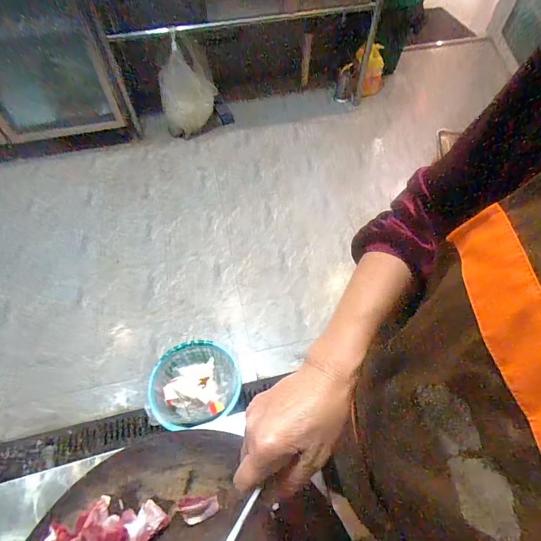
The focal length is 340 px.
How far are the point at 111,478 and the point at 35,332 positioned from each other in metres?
1.150

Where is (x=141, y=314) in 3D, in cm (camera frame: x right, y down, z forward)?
(-53.7, 18.4, 141.7)

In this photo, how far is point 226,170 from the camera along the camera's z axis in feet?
5.259

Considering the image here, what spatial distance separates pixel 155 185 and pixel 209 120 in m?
0.571

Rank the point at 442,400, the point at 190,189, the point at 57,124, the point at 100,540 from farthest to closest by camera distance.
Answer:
the point at 57,124, the point at 190,189, the point at 100,540, the point at 442,400

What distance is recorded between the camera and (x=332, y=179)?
1609 millimetres

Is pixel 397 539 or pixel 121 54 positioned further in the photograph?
pixel 121 54

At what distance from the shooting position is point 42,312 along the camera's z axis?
1.346 meters

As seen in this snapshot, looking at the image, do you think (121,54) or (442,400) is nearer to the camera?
(442,400)

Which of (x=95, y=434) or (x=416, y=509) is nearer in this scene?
(x=416, y=509)

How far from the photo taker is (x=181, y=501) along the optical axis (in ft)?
1.272

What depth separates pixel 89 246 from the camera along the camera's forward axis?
60.16 inches

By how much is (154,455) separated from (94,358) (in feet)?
3.435

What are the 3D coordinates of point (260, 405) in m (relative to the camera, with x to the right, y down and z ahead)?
(-0.008, 0.111, 0.280)

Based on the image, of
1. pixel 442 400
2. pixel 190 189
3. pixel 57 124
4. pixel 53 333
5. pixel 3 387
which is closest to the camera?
pixel 442 400

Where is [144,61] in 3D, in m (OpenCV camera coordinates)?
(-0.560, -0.929, 1.513)

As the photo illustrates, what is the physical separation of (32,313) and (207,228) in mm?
770

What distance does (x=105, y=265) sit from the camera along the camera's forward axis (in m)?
1.496

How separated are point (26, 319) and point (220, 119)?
139.3 cm

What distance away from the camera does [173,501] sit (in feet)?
1.287

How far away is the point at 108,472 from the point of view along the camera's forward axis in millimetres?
405

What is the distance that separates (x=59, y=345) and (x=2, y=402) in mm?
243

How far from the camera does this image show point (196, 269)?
1.472 m
